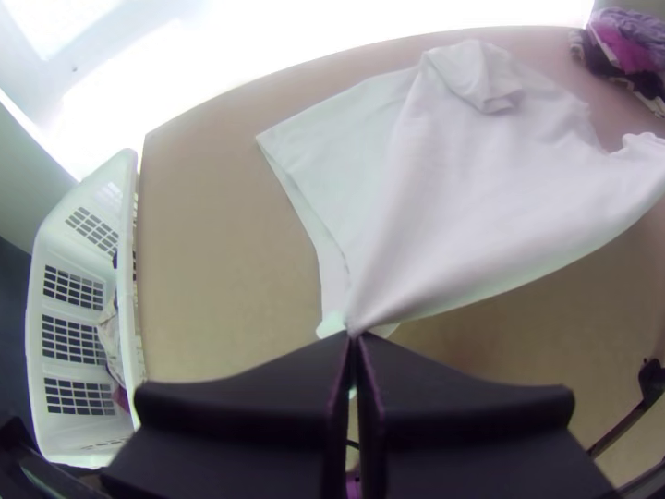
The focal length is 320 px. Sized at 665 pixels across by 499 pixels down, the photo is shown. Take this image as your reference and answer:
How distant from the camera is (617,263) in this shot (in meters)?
0.294

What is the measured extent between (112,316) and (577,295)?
2.938 feet

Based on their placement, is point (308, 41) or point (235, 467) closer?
point (235, 467)

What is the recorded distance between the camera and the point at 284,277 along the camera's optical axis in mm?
369

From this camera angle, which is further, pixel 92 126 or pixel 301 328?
pixel 92 126

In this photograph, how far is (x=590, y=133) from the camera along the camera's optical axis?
364mm

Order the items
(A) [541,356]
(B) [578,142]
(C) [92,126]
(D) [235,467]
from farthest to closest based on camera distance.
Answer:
1. (C) [92,126]
2. (B) [578,142]
3. (A) [541,356]
4. (D) [235,467]

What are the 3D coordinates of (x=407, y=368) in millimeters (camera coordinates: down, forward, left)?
(26, 65, -16)

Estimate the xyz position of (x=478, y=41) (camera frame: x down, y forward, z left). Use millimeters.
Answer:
(-350, 406, -237)

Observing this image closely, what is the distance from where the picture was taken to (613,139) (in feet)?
1.221

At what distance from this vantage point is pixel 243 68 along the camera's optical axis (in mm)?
741

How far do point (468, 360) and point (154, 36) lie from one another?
2.902 ft

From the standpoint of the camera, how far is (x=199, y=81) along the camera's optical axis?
0.720m

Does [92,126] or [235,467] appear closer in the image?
[235,467]

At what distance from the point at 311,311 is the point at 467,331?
0.171m

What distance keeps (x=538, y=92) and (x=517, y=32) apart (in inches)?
11.70

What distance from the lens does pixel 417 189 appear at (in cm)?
35.2

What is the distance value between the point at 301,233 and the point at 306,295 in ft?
0.260

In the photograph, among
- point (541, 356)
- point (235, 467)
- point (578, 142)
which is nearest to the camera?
point (235, 467)

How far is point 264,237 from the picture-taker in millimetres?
396

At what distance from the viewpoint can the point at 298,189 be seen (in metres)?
0.418

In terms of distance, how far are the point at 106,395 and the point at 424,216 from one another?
78.9 centimetres

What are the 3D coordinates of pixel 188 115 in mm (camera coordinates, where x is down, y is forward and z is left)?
(-268, 552, 290)
